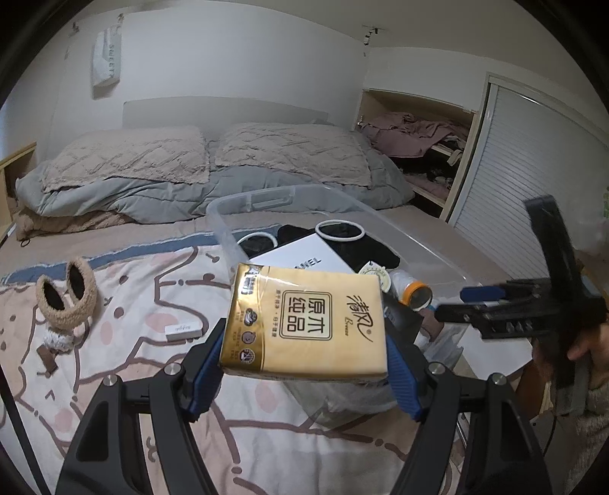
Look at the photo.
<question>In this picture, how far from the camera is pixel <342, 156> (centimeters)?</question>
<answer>It's roughly 95.1 centimeters from the lens.</answer>
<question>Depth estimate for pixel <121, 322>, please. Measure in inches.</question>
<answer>12.6 inches.</answer>
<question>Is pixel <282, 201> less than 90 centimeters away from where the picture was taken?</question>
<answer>Yep</answer>
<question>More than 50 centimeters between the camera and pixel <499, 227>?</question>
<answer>Yep</answer>
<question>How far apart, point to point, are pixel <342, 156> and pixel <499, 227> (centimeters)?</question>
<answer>That's roughly 79.0 centimeters.</answer>
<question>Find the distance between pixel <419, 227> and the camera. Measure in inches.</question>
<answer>Looks like 36.1 inches.</answer>
